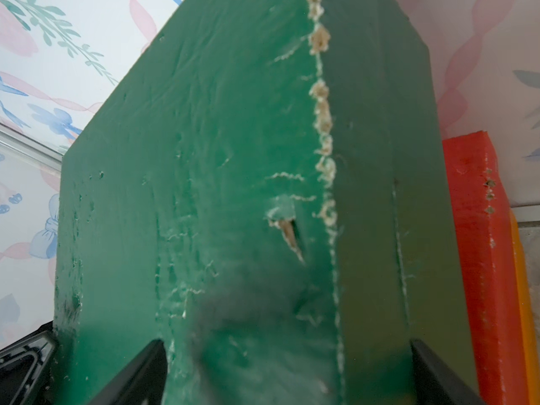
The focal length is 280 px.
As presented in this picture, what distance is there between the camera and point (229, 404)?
0.343ft

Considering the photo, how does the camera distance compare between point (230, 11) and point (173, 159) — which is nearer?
point (230, 11)

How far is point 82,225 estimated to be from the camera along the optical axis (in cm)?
23.0

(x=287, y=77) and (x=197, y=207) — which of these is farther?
(x=197, y=207)

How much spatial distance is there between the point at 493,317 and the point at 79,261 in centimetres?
28.5

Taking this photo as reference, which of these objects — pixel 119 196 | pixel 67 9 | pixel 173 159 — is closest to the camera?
pixel 173 159

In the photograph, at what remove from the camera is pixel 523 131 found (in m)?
0.27

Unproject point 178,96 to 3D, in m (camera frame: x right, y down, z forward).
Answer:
(-0.041, -0.045, 0.132)

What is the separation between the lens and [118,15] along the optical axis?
1.045 feet

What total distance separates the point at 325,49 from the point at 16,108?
69.7 cm

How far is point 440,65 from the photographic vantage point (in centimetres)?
24.6

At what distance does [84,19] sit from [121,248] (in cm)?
31.2

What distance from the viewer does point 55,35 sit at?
1.220 feet

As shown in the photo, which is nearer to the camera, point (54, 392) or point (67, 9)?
point (54, 392)

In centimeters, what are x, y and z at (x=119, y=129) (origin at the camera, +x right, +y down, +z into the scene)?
(-9.0, -4.2, 17.9)

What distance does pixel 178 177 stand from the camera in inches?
4.99

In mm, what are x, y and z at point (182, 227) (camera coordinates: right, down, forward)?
(-36, 10, 124)

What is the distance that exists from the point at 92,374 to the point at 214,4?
0.20m

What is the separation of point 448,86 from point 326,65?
26.0 centimetres

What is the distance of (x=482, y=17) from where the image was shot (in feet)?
0.67

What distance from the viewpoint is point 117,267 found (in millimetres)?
162

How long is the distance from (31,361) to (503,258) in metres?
0.36

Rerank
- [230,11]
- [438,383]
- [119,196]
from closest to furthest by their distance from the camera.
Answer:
[438,383] → [230,11] → [119,196]
